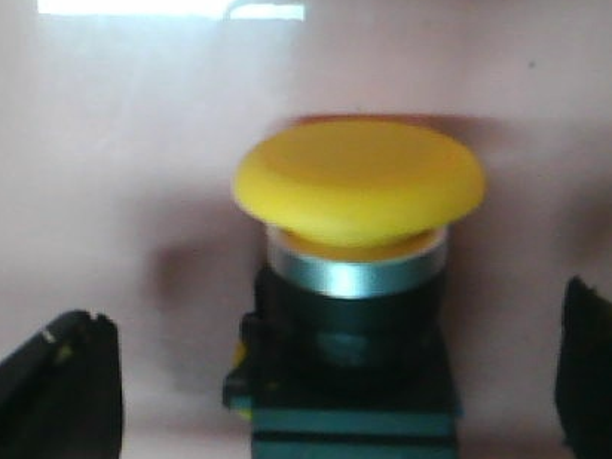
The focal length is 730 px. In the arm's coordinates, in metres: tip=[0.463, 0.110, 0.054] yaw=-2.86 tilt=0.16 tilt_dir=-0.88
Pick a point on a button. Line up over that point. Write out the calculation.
Button: at (358, 190)
Spot straight below the gripper: (337, 360)
Offset right in the image ≈ 0.004 m
Offset up in the image ≈ 0.030 m
Image right, in the arm's axes = (cos(yaw), sin(yaw)) = (cos(-2.86), sin(-2.86)) = (-0.961, -0.278)
Image up, in the arm's axes = (-sin(yaw), cos(yaw)) = (0.278, -0.961)
Move = offset right × image right + offset up × image up = 0.004 × (-0.961, -0.278) + 0.030 × (0.278, -0.961) = (0.004, -0.030) m
Target = tip + move = (0.463, 0.110) + (0.004, -0.030) = (0.467, 0.080) m
Length of the move = √(0.004² + (-0.030)²) = 0.030 m
Lined up already (within 0.02 m)? 0.030 ≥ 0.02, so no
